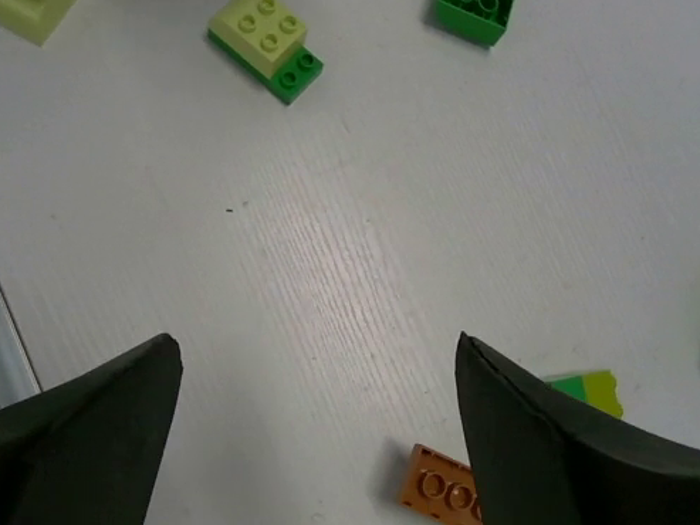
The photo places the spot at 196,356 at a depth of 11.7 inches.
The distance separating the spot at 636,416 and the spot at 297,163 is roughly 10.2 inches.
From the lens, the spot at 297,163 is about 13.0 inches away.
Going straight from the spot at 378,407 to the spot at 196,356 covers 4.1 inches.
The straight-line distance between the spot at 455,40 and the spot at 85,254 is 10.4 inches.
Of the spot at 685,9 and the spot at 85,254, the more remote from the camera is the spot at 685,9.
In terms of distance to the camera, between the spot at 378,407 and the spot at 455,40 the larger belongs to the spot at 455,40.
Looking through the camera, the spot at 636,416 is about 13.5 inches away.
